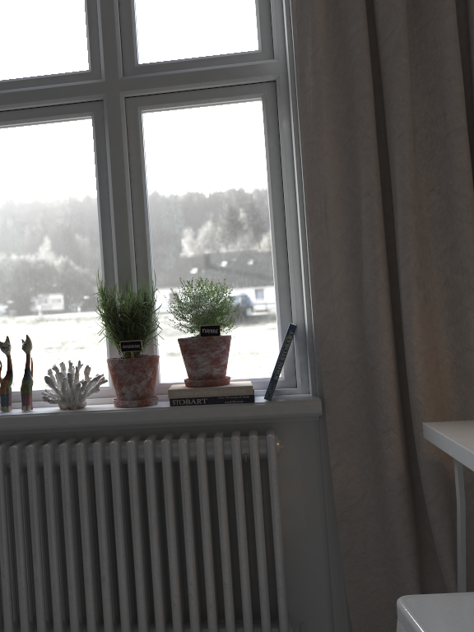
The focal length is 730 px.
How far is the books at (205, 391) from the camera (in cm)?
208.5
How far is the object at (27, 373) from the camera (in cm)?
215.9
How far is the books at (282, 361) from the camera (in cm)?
206.0
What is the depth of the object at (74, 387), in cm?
213.3
